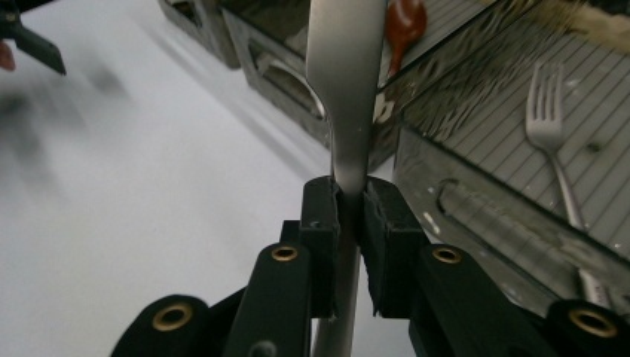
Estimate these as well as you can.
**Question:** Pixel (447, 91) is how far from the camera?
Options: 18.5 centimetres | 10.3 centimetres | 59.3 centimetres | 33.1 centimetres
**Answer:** 18.5 centimetres

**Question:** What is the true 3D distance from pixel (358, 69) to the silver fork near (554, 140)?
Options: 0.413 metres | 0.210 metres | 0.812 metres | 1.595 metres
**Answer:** 0.210 metres

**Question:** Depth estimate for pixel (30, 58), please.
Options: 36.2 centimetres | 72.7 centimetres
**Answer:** 36.2 centimetres

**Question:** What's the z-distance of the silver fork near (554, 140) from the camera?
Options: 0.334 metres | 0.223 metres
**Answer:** 0.223 metres

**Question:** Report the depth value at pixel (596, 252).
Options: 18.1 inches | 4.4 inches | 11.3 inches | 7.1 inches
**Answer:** 4.4 inches

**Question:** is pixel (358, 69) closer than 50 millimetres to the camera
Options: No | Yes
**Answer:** No

